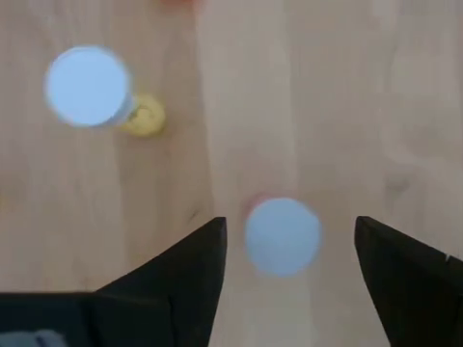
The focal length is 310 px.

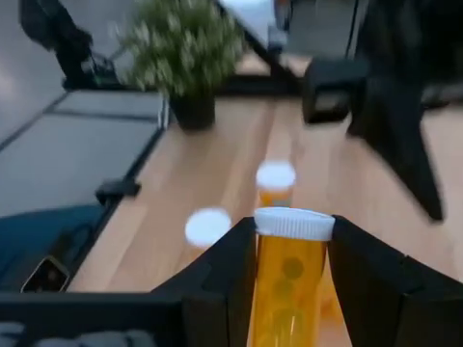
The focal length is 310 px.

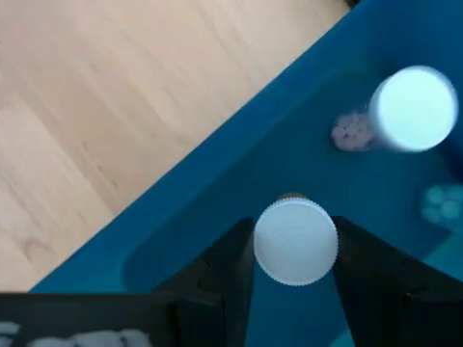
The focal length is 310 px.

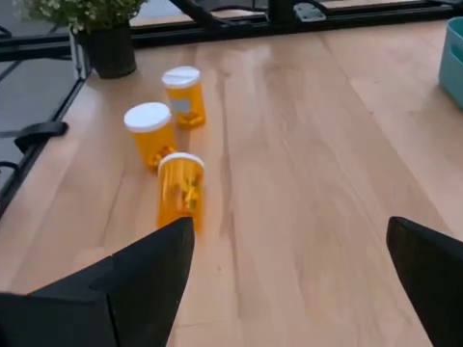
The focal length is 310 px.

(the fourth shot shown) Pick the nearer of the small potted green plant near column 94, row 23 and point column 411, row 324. point column 411, row 324
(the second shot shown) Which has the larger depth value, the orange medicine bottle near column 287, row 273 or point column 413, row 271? the orange medicine bottle near column 287, row 273
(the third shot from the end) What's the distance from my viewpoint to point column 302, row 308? ~9.4 cm
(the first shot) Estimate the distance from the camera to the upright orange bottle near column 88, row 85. ~10.6 cm
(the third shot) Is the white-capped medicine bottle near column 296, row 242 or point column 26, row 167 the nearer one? the white-capped medicine bottle near column 296, row 242
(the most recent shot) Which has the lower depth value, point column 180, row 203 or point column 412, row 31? point column 180, row 203
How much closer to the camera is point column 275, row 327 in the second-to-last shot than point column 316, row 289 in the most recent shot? 7.3 cm
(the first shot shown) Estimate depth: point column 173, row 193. ~16.6 cm
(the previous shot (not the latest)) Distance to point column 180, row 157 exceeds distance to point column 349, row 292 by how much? ~7.8 cm
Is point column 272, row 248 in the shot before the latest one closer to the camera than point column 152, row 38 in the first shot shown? yes
